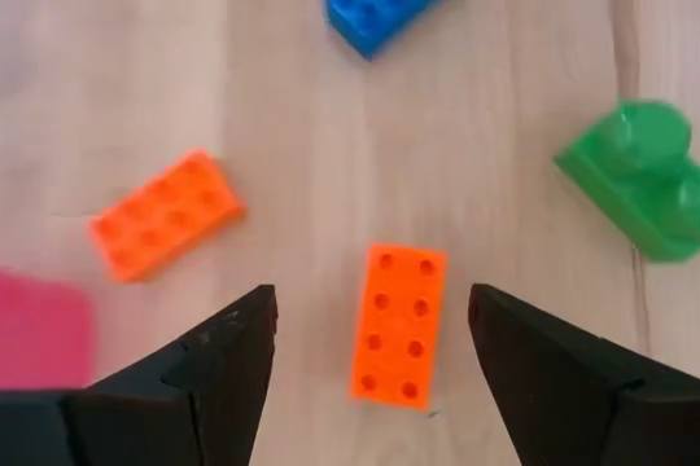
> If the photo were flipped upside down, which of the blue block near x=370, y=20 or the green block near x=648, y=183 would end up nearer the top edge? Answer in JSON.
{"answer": "the green block"}
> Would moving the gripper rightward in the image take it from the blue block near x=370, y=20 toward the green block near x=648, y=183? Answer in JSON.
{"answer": "yes"}
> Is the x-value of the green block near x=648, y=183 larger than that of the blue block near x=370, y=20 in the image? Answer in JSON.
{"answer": "yes"}
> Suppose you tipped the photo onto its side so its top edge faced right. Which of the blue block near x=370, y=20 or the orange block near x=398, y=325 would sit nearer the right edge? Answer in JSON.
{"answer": "the blue block"}
